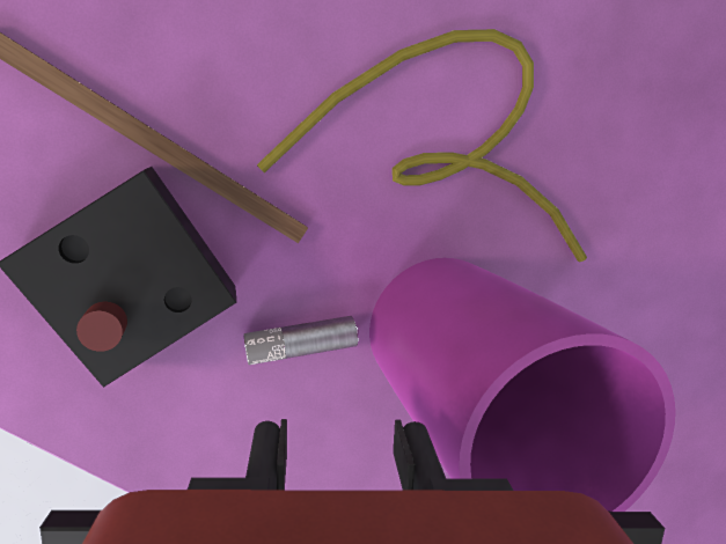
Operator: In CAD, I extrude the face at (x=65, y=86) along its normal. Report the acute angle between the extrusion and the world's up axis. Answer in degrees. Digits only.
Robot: 0
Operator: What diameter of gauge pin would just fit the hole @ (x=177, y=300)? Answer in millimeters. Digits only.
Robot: 10
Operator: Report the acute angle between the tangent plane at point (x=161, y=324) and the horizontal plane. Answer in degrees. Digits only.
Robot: 0
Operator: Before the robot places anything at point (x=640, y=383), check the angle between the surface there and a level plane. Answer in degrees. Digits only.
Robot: 90
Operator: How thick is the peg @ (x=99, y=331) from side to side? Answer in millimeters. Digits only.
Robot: 16
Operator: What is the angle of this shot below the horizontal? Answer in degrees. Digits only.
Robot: 69
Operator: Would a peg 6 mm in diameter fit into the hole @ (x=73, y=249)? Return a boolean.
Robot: true
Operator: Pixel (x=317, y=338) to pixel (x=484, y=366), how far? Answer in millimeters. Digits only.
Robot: 91
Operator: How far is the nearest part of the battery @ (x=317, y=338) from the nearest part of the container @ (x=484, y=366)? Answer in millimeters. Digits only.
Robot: 7
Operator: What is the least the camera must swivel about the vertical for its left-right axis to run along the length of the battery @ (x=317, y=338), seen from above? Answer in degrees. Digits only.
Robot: 5
